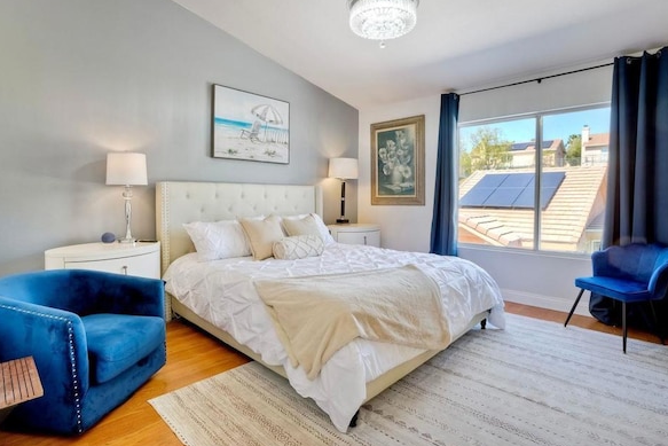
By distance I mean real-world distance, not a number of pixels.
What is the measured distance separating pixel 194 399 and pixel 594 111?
4348 millimetres

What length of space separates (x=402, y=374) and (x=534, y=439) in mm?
698

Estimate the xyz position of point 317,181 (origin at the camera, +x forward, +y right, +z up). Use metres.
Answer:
(4.96, -0.23, 0.57)

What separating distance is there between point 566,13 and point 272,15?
2.54 metres

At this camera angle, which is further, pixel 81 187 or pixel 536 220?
pixel 536 220

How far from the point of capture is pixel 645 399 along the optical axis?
2.10 metres

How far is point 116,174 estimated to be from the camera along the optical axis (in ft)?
9.36

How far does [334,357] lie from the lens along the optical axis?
1.73 m

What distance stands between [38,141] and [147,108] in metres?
0.92

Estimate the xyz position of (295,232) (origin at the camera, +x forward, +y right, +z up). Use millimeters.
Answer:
(3597, -400, -95)

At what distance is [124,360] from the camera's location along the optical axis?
6.07 ft

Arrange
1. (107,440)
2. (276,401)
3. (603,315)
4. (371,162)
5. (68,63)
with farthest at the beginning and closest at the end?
(371,162) → (603,315) → (68,63) → (276,401) → (107,440)

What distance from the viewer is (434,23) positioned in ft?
10.6

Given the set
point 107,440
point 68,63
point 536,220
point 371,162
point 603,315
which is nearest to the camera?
point 107,440

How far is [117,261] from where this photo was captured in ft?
8.68

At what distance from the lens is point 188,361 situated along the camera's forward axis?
98.7 inches

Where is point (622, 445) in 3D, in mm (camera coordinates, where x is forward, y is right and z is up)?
(1700, 1371, -1058)

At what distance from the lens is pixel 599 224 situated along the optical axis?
11.8 ft

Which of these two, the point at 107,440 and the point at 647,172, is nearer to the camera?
the point at 107,440

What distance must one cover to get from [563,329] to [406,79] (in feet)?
10.3

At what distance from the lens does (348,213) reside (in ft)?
17.8

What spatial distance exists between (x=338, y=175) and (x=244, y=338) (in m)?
3.00

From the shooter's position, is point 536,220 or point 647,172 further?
point 536,220
